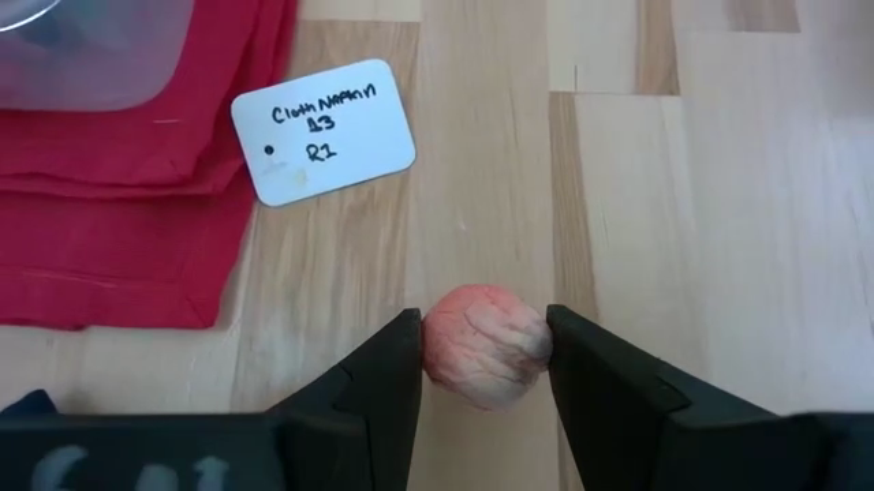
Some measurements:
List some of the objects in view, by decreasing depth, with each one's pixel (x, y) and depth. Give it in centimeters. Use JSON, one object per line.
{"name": "white label tag", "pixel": [302, 138], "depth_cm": 13.6}
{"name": "red cloth napkin", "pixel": [138, 217], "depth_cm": 12.9}

